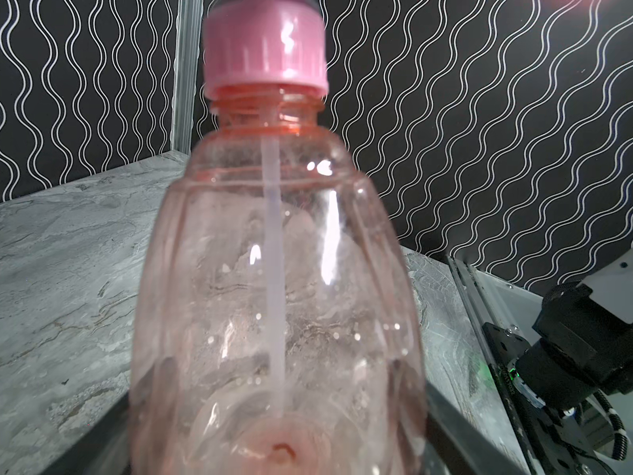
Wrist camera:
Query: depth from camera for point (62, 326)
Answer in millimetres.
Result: 232
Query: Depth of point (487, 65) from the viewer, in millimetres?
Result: 483
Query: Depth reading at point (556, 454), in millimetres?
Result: 330
